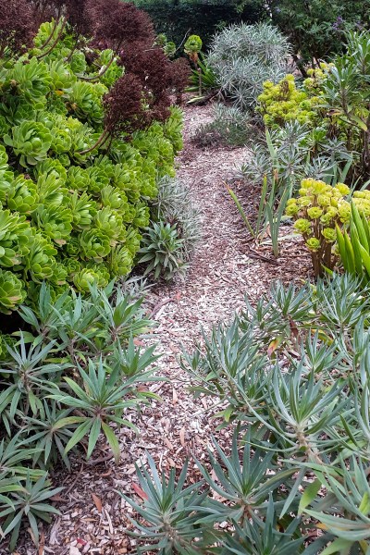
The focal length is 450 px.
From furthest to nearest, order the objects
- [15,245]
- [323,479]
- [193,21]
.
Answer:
[193,21] → [15,245] → [323,479]

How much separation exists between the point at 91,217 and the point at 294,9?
914 centimetres

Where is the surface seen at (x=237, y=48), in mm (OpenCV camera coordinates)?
(956, -4189, 8234)

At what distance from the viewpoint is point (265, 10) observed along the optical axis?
32.7 ft

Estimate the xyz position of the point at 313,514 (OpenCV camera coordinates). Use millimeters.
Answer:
(252, 467, 886)

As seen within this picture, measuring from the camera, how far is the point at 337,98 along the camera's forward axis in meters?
3.80

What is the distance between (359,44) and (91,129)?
2.40 meters

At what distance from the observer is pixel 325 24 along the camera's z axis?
905cm

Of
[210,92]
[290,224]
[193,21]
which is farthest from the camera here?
[193,21]

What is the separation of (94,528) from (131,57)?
2.76 metres

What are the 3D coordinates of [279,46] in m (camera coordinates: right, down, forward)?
(1.73, -4.21, 8.20)

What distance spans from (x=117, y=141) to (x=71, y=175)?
2.15 ft

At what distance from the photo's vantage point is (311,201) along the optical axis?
3098 millimetres

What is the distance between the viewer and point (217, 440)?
2125mm

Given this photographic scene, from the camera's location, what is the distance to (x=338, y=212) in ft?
9.68

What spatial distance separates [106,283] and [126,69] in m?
1.62

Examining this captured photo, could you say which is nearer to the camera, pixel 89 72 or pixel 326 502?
pixel 326 502

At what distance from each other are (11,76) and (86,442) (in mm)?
1750

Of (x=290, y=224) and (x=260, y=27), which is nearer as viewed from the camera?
(x=290, y=224)

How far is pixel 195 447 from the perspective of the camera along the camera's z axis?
6.88 feet

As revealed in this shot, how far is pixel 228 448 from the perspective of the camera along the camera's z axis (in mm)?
2045

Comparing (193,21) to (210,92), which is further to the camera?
(193,21)

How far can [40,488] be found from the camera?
1713 mm
